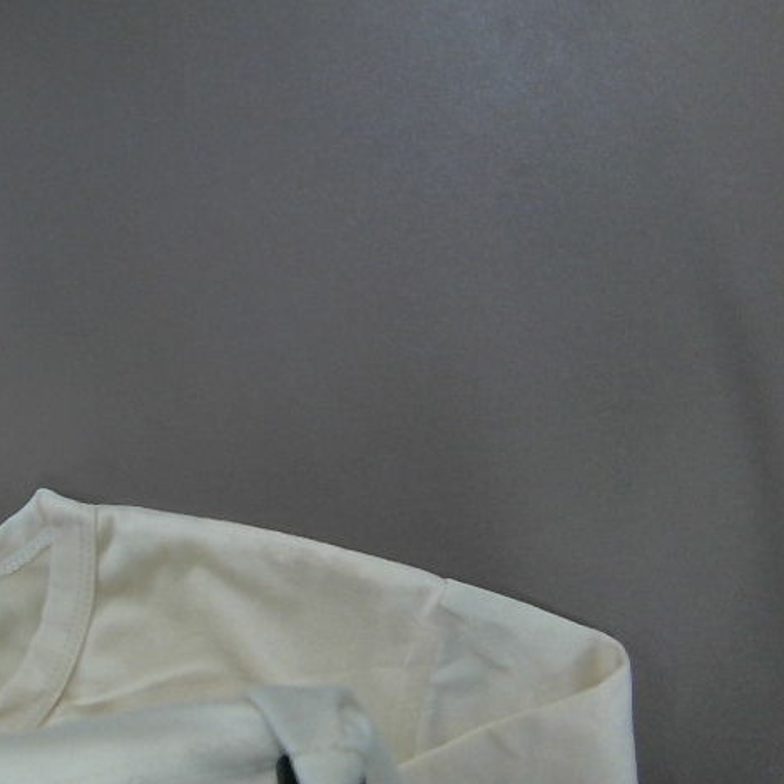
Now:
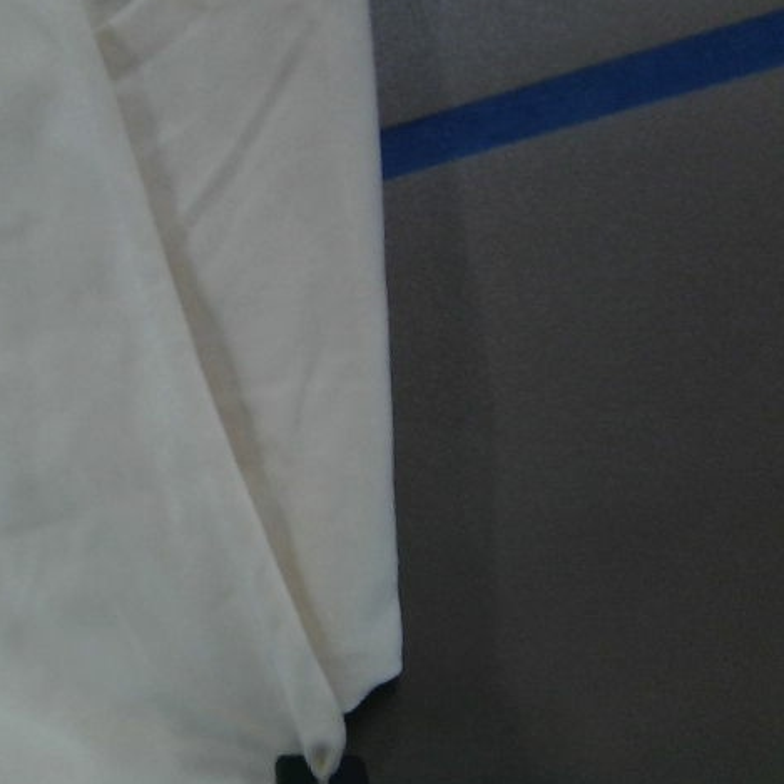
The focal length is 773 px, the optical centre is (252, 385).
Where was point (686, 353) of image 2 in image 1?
out of view
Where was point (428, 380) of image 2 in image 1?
out of view
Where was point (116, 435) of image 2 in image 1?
out of view
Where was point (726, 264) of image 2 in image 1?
out of view
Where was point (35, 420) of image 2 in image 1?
out of view
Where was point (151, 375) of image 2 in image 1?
out of view
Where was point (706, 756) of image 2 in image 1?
out of view
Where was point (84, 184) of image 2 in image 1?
out of view
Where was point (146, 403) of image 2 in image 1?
out of view
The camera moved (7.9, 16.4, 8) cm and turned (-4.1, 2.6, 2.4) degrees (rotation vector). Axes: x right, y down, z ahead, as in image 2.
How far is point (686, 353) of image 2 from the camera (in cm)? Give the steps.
In image 1: out of view, so can't triangulate
Depth ~ 14.9 cm
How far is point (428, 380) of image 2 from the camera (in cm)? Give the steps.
In image 1: out of view, so can't triangulate
Depth ~ 15.8 cm
